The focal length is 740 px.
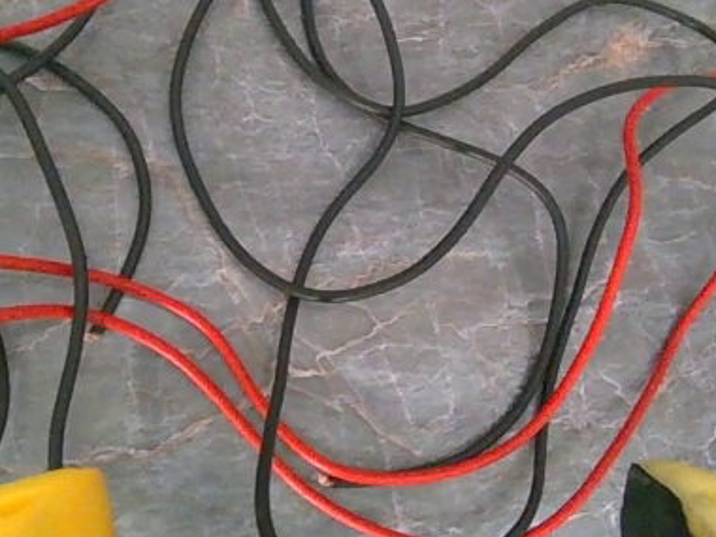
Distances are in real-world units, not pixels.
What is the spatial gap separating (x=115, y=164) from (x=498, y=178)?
104 mm

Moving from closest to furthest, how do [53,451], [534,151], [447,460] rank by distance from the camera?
[53,451] → [447,460] → [534,151]

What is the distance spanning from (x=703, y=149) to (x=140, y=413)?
19.2 centimetres

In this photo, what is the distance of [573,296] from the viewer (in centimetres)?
21.8

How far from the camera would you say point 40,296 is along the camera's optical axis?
7.30 inches

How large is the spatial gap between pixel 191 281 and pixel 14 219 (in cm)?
4.7

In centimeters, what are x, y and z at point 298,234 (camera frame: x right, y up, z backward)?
(-1.6, 1.0, -20.4)

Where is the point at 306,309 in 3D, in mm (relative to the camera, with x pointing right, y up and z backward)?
(-14, -11, -202)

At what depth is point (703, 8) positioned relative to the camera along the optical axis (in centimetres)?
25.0

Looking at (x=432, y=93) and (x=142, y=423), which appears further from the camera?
(x=432, y=93)

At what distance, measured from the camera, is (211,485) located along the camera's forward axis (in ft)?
0.625

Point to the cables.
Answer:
(379, 262)

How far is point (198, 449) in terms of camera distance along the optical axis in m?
0.191

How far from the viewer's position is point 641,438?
0.729 feet

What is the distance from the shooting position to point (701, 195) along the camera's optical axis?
239 mm

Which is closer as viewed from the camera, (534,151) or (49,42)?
(49,42)

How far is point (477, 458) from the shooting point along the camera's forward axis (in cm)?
20.2

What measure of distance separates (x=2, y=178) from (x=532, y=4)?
0.165 m
